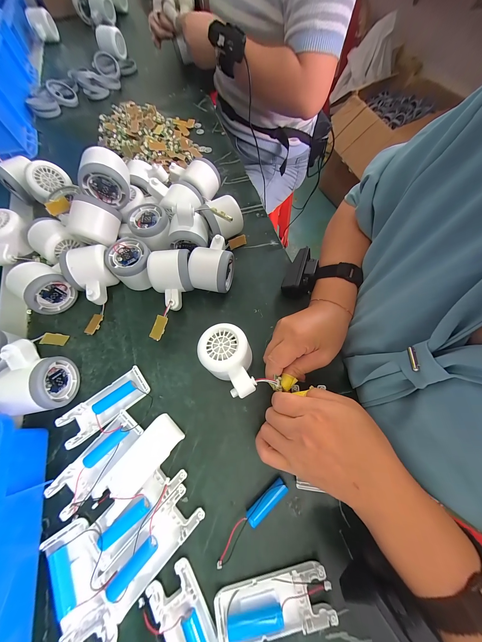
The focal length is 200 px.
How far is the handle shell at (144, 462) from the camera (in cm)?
22.8
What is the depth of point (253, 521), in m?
0.205
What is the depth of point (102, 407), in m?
0.246
